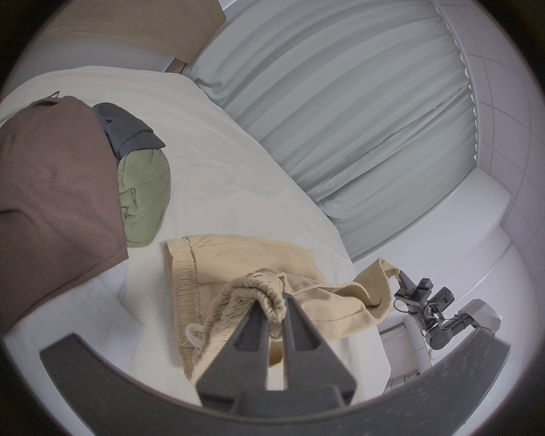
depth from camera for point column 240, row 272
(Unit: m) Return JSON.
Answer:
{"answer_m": 0.206}
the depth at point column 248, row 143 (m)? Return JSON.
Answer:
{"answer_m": 0.760}
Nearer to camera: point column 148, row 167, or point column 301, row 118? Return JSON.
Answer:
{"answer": "point column 148, row 167"}
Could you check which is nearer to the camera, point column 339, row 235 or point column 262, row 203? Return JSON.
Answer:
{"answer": "point column 262, row 203"}
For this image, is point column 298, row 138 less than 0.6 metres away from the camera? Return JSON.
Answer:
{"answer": false}
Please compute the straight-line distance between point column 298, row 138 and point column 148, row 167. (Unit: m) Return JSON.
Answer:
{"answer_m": 1.063}
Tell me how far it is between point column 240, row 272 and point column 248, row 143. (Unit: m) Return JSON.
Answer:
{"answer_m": 0.748}
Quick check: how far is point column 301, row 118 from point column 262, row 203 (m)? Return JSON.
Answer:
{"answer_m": 0.835}
